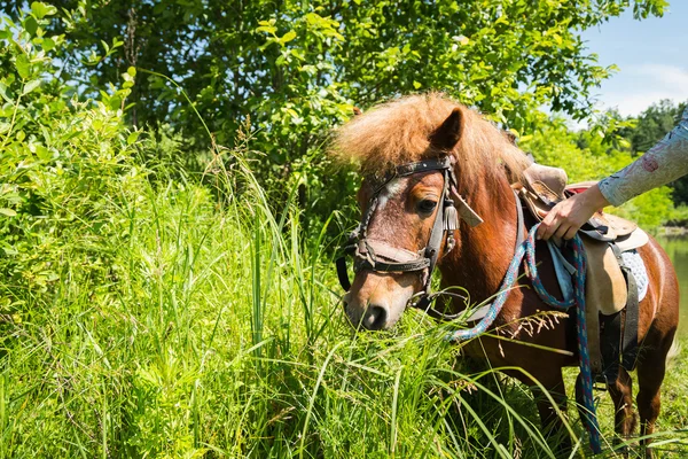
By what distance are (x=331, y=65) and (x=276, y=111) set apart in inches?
29.0

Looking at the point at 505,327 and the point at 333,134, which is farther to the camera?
the point at 333,134

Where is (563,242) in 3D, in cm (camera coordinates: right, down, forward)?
(103, 6, 245)

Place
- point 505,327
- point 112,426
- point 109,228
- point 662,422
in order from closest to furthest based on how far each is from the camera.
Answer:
point 112,426 < point 505,327 < point 109,228 < point 662,422

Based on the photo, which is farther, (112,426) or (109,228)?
(109,228)

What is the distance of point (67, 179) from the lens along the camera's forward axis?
2828mm

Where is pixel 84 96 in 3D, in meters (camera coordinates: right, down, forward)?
(-2.34, -1.19, 4.70)

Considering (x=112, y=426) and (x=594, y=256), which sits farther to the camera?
(x=594, y=256)

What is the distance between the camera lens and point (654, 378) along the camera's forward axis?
3.22m

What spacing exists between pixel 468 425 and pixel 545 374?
17.0 inches

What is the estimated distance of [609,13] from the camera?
6.59 metres

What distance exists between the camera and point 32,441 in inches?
73.2

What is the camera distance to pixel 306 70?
441 centimetres

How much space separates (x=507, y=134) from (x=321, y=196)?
2.79 metres

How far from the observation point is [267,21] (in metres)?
4.39

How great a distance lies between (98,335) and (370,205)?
4.65 ft

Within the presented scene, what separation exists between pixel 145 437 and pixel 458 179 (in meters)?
1.56

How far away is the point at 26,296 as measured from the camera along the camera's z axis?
2707 millimetres

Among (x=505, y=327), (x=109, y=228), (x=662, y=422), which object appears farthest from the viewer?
(x=662, y=422)

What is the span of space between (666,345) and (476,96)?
2.75 metres

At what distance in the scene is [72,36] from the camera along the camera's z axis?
17.1 feet

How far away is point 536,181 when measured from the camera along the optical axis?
2.73m

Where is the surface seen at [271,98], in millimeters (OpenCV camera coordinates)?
(-635, -1144, 4551)
